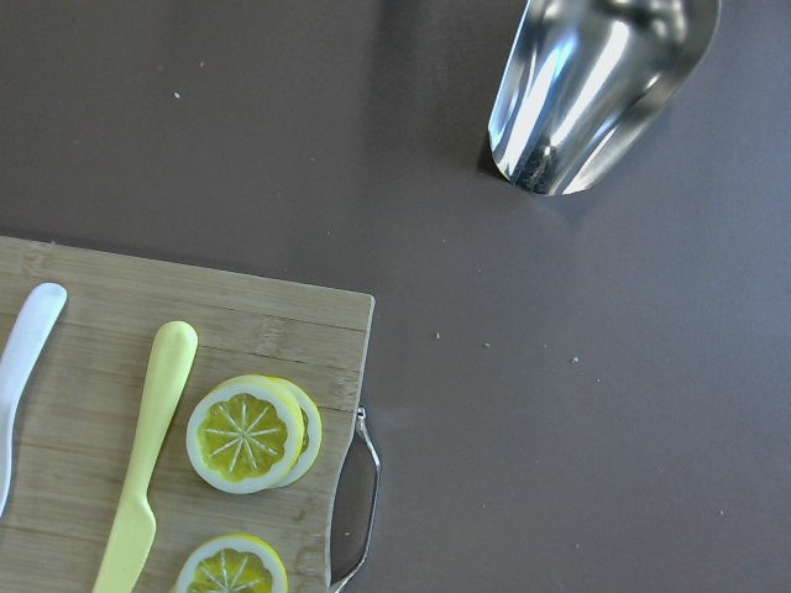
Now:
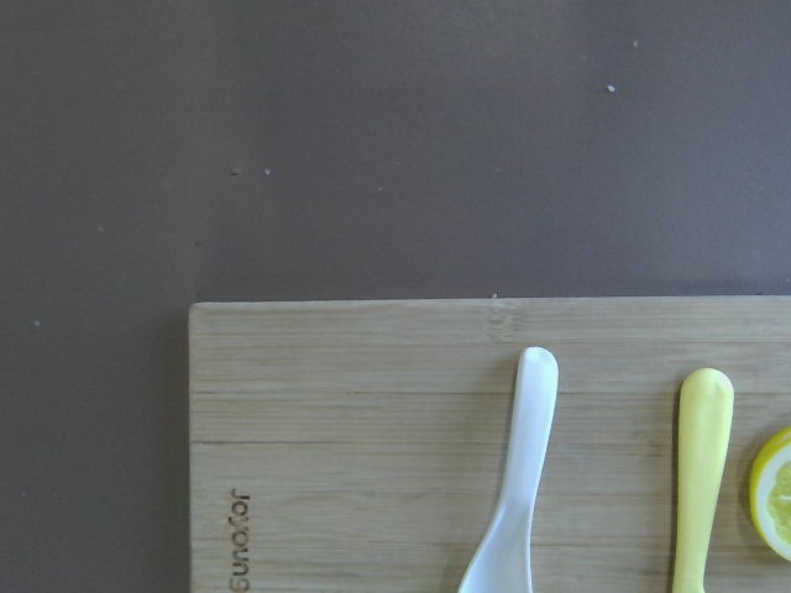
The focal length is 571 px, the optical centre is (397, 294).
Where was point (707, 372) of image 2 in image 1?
[177, 324]
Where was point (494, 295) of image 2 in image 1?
[52, 242]
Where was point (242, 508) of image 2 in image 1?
out of view
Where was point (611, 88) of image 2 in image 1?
[175, 94]
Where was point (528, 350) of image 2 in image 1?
[44, 284]
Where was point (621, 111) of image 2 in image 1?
[179, 113]
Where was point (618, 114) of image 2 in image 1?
[177, 115]
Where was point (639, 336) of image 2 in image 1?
[140, 289]
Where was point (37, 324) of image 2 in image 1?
out of view
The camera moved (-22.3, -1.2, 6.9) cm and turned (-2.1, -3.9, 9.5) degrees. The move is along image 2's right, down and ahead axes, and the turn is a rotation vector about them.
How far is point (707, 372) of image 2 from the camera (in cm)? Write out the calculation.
Same point in image 1: (177, 324)
Lens distortion: small
Without the rotation = (177, 324) rotated by (2.1, 3.9, -9.5) degrees = (227, 334)
Shift in x = 227 - 707 = -480 px
Pixels from centre = 227 - 397 = -170 px
Depth = (focal length · move right - pixels from centre · move ahead) / shift = (571 · (-22.3) - (-170) · 6.9) / (-480) = (-12733.3 - (-1173)) / (-480) = -11560.3 / (-480) = 24.1 cm
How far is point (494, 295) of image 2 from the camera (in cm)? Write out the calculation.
Same point in image 1: (52, 242)
Lens distortion: small
Without the rotation = (52, 242) rotated by (2.1, 3.9, -9.5) degrees = (97, 276)
Shift in x = 97 - 494 = -397 px
Pixels from centre = 97 - 397 = -300 px
Depth = (focal length · move right - pixels from centre · move ahead) / shift = (571 · (-22.3) - (-300) · 6.9) / (-397) = (-12733.3 - (-2070)) / (-397) = -10663.3 / (-397) = 26.9 cm
